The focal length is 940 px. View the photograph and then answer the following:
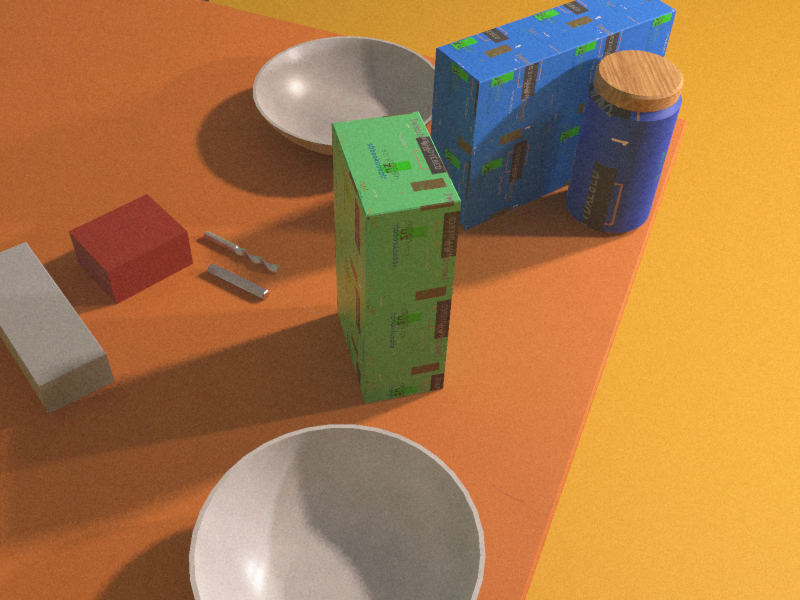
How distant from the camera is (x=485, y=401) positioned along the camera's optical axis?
693 millimetres

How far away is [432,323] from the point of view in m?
0.64

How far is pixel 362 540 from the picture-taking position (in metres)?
0.61

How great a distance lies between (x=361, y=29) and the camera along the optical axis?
240.3cm

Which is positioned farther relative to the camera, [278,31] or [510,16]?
[510,16]

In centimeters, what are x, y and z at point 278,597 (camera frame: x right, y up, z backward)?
(-7.5, -18.3, -57.9)

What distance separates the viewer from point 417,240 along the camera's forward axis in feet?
1.91

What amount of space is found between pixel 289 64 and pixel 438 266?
1.357 ft

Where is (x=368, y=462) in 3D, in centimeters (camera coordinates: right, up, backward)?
(-2.1, -10.6, -61.4)

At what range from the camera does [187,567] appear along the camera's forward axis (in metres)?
0.60

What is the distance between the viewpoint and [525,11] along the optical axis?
248.7cm

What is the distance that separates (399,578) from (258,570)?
8.8 centimetres

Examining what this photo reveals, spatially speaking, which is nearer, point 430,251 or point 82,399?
point 430,251

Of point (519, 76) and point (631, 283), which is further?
point (631, 283)

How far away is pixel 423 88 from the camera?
36.29 inches

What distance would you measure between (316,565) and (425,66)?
0.52m

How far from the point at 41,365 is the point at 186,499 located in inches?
5.68
